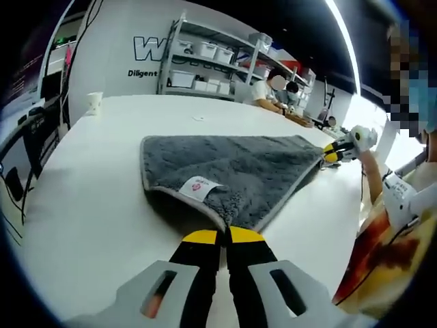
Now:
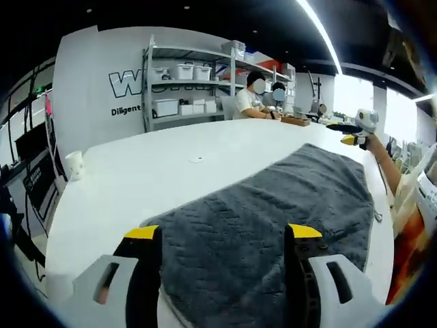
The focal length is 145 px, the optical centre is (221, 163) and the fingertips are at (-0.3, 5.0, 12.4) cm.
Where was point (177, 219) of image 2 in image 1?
[172, 140]
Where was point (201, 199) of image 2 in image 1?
[193, 136]
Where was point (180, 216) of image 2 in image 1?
[175, 139]
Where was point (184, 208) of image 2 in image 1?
[178, 137]
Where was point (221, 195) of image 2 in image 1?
[209, 138]
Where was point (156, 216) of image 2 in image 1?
[156, 137]
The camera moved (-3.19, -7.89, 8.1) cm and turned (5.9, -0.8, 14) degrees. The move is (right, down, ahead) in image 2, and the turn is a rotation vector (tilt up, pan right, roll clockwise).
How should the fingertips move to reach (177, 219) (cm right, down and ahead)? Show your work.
Same point in image 1: (172, 140)
Lens distortion: too large to triangulate
Depth by eye ≈ 21.1 cm
Right of the camera ≈ -7.0 cm
Down from the camera ≈ 8.9 cm
Offset = (right, down, depth) − fingertips = (-7.0, 8.9, 21.1) − (-0.3, 5.0, 12.4) = (-6.7, 3.9, 8.7) cm
Between the fingers? no
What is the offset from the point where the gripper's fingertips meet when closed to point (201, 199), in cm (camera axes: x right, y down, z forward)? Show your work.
Same point in image 1: (193, 136)
Lens distortion: small
Without the rotation = (193, 136) rotated by (-5.9, 0.8, -14) degrees = (192, 158)
Disparity in y = 158 − 199 = -41 px
Pixels from centre = 158 − 163 = -5 px
Depth = (focal length × move down − pixels from centre × move ahead) ÷ disparity = (145 × (-7.89) − (-5) × 8.1) ÷ (-41) = (-1144.05 − (-40.5)) ÷ (-41) = -1103.55 ÷ (-41) = 26.9 cm
Right of the camera = (x − centre x) × depth ÷ focal length = (201 − 221) × 26.9 ÷ 145 = -3.7 cm
Down from the camera = (y − centre y) × depth ÷ focal length = (199 − 163) × 26.9 ÷ 145 = 6.7 cm
Offset = (right, down, depth) − fingertips = (-3.7, 6.7, 26.9) − (-0.3, 5.0, 12.4) = (-3.4, 1.7, 14.5) cm
Between the fingers? no
